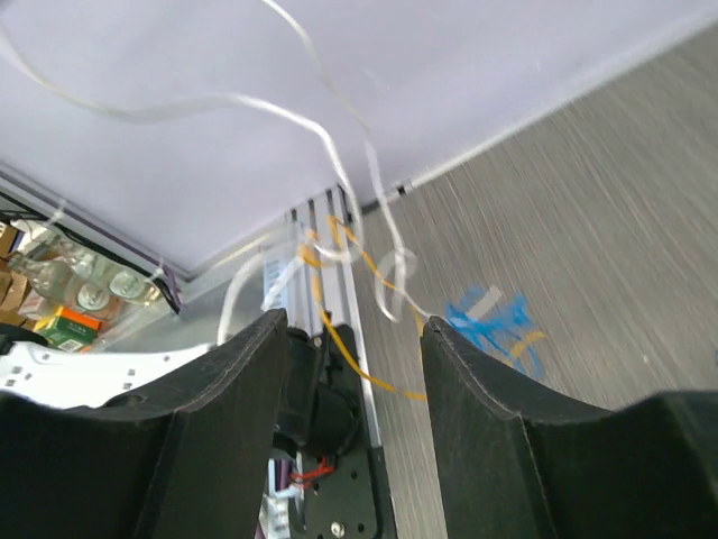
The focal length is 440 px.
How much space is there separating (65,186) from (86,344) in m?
0.31

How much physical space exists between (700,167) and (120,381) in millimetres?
477

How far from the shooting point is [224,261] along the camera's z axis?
25.43 inches

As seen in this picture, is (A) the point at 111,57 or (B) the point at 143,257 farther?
(B) the point at 143,257

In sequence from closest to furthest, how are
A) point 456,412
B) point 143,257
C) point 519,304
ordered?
point 456,412, point 519,304, point 143,257

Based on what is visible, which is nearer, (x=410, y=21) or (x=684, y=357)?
(x=684, y=357)

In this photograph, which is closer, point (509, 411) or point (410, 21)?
point (509, 411)

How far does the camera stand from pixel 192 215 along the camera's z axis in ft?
1.97

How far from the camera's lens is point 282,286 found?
0.55 m

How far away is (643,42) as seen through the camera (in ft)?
1.52

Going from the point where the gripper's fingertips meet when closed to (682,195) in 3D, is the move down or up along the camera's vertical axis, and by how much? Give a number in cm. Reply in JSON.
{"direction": "up", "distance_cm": 7.6}

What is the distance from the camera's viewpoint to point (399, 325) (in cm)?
43.0

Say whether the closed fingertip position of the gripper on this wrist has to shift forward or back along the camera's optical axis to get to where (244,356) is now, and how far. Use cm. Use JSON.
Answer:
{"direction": "back", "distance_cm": 4.8}

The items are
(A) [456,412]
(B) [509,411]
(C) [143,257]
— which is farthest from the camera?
(C) [143,257]

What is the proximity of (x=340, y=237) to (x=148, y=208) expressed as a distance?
26.4 cm

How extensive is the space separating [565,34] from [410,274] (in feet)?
1.00

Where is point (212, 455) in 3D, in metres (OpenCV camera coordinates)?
(-0.026, 0.032, 0.076)

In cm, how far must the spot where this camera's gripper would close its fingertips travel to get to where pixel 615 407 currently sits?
24.8

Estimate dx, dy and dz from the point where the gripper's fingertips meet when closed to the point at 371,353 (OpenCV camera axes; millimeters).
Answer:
(14, 65, 283)

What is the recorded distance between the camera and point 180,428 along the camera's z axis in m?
0.06

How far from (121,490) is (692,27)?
567 millimetres

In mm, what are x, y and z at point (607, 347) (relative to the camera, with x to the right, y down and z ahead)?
(182, 58, 322)

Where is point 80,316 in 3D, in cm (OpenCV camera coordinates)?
(-46.1, 7.7, 71.5)

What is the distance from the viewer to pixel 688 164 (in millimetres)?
355

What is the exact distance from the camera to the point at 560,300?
358mm

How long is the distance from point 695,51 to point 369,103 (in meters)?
0.32

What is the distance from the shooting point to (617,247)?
35.3 centimetres
